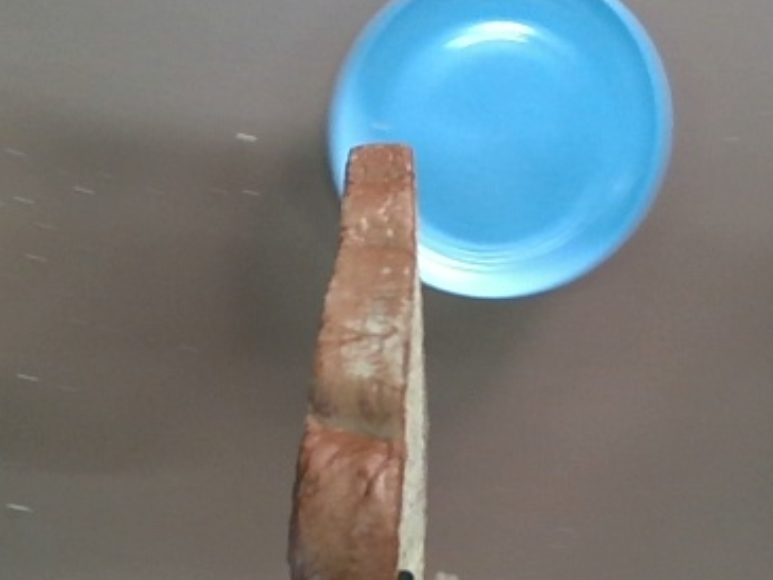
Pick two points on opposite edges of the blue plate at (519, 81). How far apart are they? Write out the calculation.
Physical size ≈ 20.1 cm
Opposite edges: (387, 6), (622, 241)
Size in the image = √((622 - 387)² + (241 - 6)²) = 332 px
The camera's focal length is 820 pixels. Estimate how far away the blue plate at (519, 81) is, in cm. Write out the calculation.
Distance from the camera = focal length × physical size / size in the image = 820 × 20.1 / 332 = 49.6 cm
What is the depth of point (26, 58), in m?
0.46
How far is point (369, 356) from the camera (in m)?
0.14
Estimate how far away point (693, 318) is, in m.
0.57
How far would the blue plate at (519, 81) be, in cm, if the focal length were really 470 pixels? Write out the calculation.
Distance from the camera = focal length × physical size / size in the image = 470 × 20.1 / 332 = 28.5 cm
